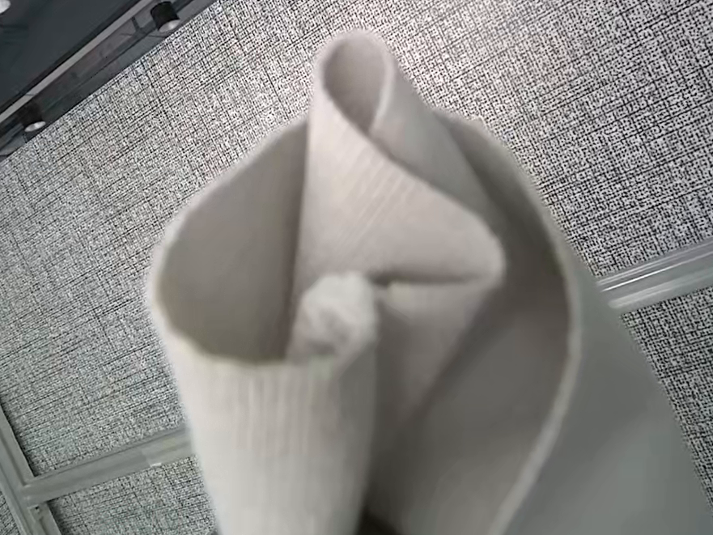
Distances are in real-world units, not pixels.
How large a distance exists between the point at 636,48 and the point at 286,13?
368 millimetres

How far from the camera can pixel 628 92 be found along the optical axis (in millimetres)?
560

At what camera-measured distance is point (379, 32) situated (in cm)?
59.1

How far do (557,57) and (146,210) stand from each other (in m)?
0.55

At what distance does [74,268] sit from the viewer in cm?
80.0

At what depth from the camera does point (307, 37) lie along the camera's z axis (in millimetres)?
610

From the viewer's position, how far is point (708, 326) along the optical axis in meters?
0.62

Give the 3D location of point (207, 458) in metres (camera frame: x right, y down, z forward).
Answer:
(-0.017, 0.020, 0.063)

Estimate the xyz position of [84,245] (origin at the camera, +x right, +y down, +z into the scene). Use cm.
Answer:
(-41.3, -3.1, 78.1)

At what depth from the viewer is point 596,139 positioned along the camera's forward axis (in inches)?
22.89

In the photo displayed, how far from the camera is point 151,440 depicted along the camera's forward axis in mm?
847

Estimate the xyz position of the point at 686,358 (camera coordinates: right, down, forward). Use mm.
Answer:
(336, 81, 637)

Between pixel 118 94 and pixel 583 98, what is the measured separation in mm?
574

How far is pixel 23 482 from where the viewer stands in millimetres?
926

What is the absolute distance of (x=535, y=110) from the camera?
1.917 ft

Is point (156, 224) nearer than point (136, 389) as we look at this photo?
Yes

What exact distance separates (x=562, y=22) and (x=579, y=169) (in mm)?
143

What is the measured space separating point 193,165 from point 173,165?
0.099 ft

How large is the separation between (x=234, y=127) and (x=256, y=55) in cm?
9.1
